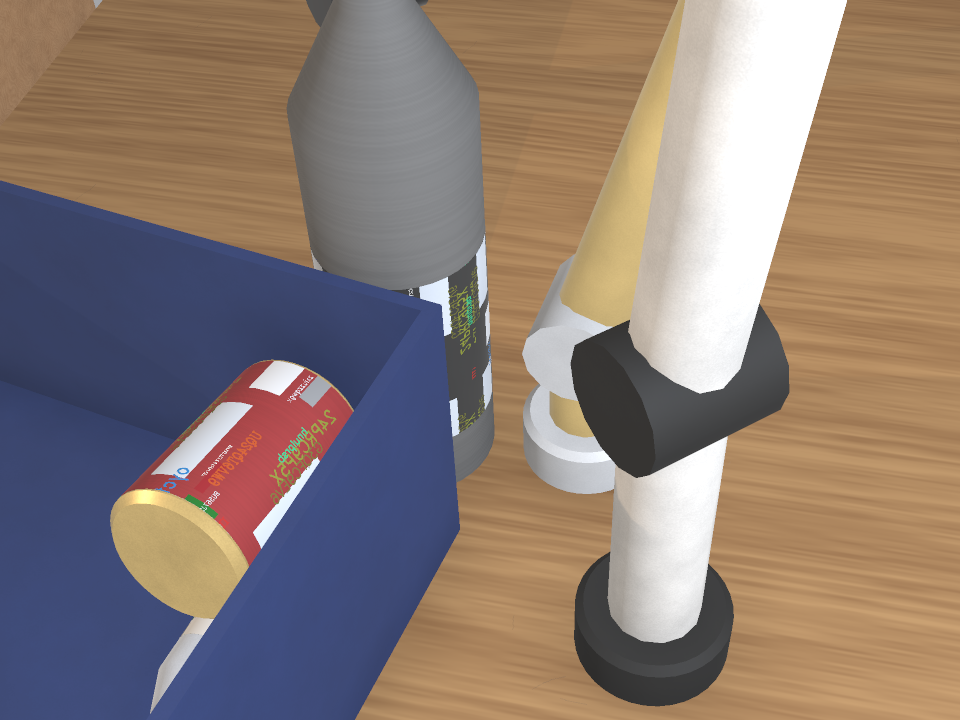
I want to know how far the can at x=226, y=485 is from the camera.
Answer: The range from the camera to the can at x=226, y=485 is 55.7 cm.
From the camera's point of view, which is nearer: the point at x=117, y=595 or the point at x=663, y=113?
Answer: Of the two, the point at x=117, y=595 and the point at x=663, y=113, the one nearest the camera is the point at x=663, y=113.
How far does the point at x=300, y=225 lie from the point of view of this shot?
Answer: The z-distance from the camera to the point at x=300, y=225 is 89.2 cm.
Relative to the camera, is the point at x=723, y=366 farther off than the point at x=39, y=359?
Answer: No
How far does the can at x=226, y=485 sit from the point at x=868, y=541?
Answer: Measured in 3D, the distance from the point at x=868, y=541 to the can at x=226, y=485 is 34.7 cm.
